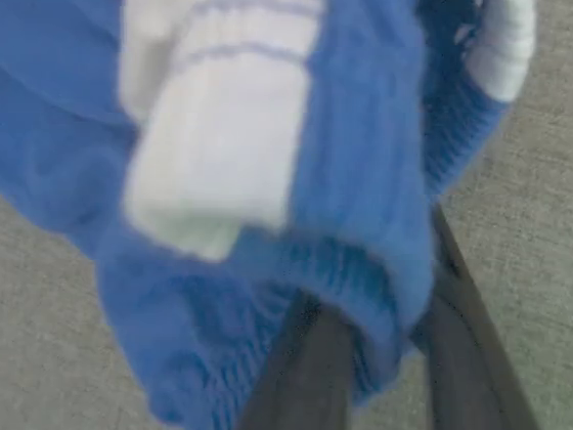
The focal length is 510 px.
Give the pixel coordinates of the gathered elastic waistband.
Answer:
(288, 288)

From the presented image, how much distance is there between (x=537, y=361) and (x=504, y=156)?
0.04m

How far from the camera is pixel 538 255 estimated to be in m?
0.10

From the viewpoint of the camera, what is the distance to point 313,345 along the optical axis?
6.9cm

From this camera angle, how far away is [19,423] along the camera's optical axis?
0.17m

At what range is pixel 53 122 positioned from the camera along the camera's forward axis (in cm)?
11.8

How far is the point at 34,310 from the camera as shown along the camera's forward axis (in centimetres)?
15.9

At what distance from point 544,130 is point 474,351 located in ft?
0.20

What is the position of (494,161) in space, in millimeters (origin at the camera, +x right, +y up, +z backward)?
(46, 11, -105)

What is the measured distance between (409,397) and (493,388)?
58mm

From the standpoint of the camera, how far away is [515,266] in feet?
0.34

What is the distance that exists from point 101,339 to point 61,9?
0.281 ft

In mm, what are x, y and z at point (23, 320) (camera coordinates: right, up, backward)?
(-74, -29, -161)

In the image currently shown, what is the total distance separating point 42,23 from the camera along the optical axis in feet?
0.36

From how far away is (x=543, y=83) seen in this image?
100 mm
